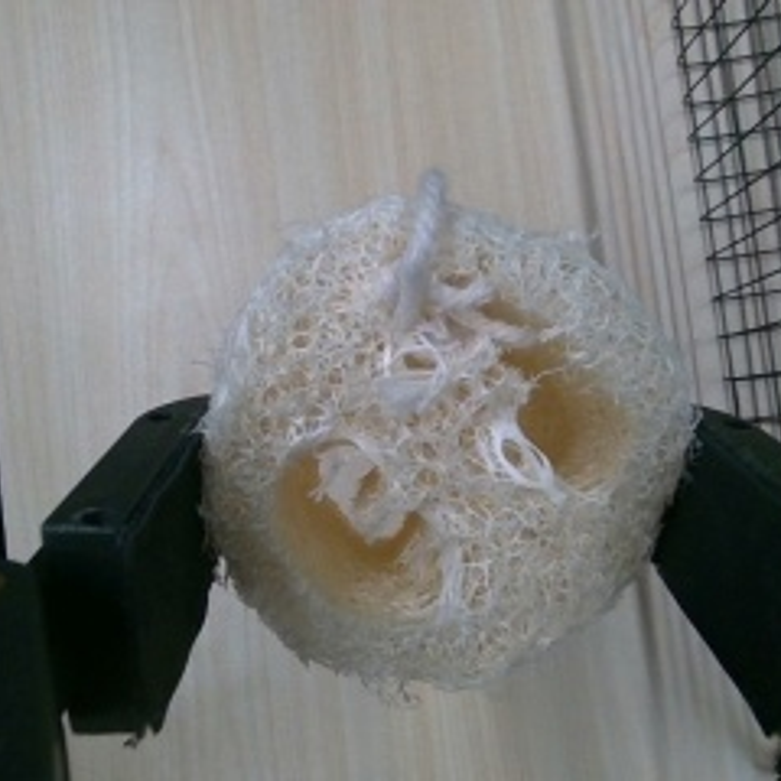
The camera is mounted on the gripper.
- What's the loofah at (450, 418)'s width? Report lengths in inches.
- 2.0 inches
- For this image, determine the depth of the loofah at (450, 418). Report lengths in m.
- 0.070 meters
